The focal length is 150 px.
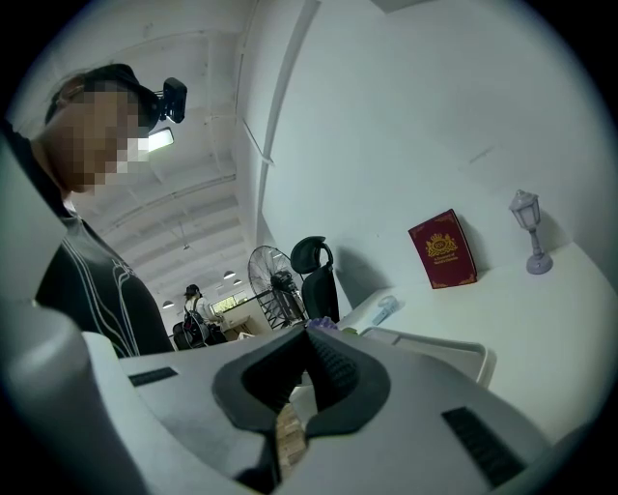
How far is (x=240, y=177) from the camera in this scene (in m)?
2.264

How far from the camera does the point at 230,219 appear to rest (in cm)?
390.4

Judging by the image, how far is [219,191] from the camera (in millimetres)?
2938

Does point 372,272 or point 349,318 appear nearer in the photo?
point 349,318

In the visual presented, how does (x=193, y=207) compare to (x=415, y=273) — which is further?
(x=193, y=207)

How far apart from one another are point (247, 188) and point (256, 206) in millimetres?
386

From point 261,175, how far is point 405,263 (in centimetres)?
151.8

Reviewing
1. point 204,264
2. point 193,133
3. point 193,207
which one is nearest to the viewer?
point 193,133

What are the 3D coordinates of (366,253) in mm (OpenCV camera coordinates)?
(281, 20, 694)

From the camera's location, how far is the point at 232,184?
288.4 cm

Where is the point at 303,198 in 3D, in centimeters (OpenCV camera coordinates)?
(-4.1, -36.1, 100.1)

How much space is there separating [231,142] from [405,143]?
2.684 metres

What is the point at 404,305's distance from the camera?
0.425 metres

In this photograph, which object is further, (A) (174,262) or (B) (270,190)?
(A) (174,262)

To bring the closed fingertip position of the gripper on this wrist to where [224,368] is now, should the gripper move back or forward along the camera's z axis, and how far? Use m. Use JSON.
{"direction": "back", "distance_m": 0.052}

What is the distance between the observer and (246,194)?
230.6 cm

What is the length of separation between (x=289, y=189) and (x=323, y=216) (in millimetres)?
458

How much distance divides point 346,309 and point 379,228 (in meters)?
0.726

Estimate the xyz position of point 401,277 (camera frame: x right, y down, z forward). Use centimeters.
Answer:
(39.2, 12.1, 56.1)

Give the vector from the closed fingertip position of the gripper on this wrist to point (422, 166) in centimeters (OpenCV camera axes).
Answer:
(35.4, -30.8, 24.1)

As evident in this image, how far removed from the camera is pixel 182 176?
198.7cm

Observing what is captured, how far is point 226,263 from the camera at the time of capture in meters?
4.826

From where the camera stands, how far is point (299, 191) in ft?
3.323

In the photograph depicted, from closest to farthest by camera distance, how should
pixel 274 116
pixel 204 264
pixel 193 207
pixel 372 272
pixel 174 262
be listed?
pixel 372 272
pixel 274 116
pixel 193 207
pixel 174 262
pixel 204 264

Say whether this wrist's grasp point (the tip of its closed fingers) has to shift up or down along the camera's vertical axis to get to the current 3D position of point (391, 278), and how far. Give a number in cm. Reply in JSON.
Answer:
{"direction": "down", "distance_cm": 8.0}

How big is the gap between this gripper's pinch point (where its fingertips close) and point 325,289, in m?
0.593

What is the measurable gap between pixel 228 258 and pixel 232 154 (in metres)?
3.773
